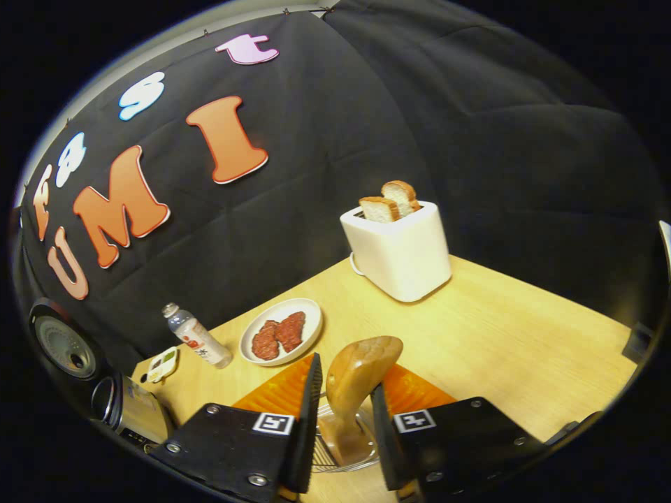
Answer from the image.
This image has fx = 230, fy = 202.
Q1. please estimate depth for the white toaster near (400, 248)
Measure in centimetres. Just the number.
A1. 30.0

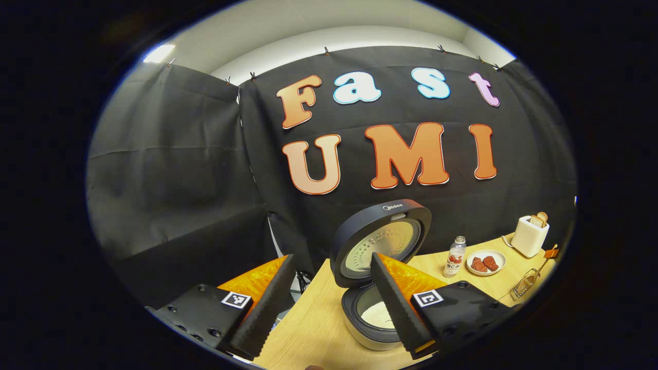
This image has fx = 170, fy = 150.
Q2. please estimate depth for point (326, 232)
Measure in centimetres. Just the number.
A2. 87.4

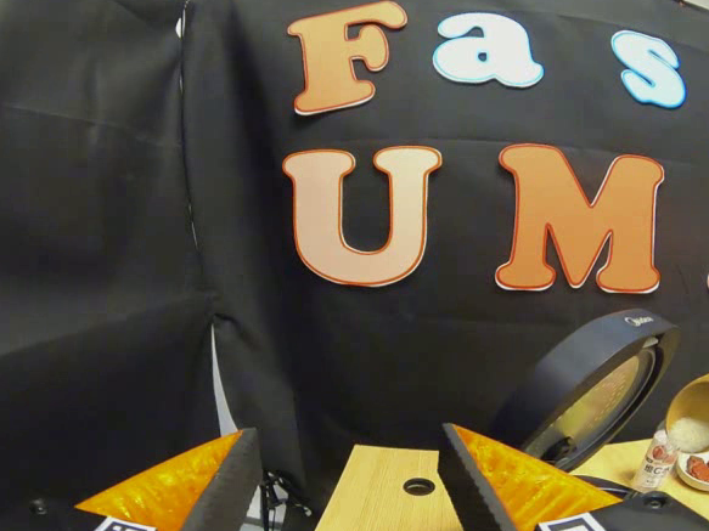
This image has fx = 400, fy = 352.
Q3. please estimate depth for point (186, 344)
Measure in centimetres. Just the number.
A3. 78.1

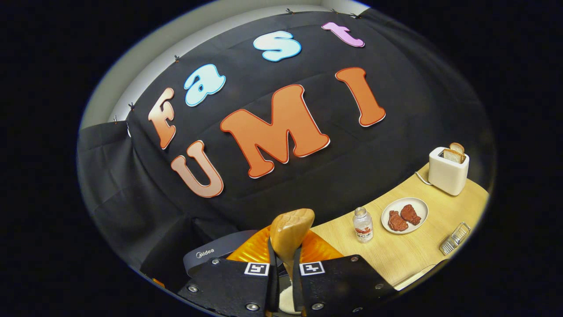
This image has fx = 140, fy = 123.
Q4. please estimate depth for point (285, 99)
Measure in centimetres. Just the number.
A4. 46.1

